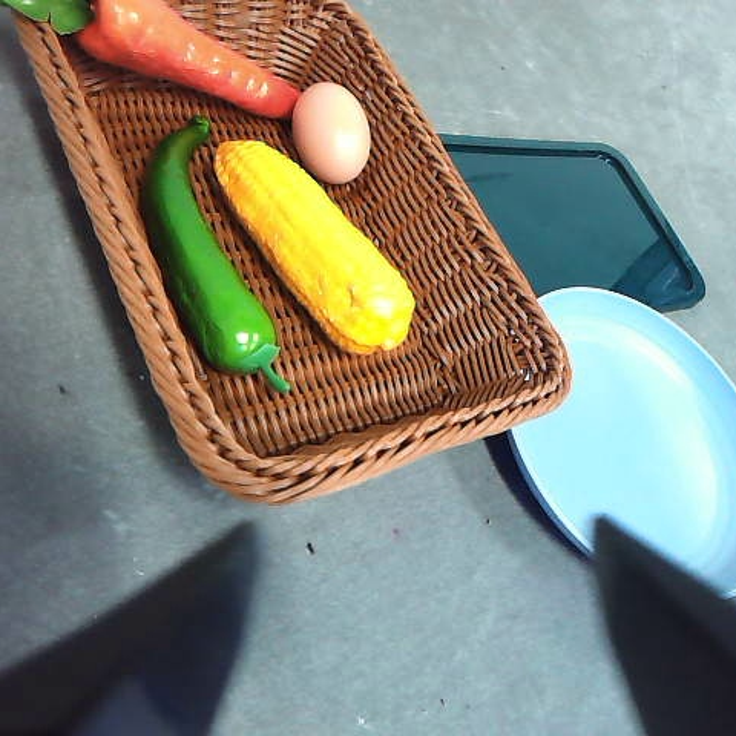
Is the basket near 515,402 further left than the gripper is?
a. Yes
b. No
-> b
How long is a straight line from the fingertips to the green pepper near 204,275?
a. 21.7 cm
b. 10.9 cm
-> a
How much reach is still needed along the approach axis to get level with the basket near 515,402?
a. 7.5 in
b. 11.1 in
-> a
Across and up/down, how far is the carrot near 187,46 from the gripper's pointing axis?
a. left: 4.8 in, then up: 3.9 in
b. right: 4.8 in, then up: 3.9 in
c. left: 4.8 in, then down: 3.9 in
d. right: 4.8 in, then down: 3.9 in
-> a
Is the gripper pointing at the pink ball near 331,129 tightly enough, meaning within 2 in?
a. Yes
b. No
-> b
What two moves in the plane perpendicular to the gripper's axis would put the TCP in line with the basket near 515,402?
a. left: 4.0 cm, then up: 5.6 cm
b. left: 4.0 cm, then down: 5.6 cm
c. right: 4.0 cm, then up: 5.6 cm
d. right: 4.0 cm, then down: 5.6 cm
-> d
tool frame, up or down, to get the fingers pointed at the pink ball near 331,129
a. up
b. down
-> a
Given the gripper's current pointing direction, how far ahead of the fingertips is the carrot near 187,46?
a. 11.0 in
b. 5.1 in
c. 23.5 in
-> a
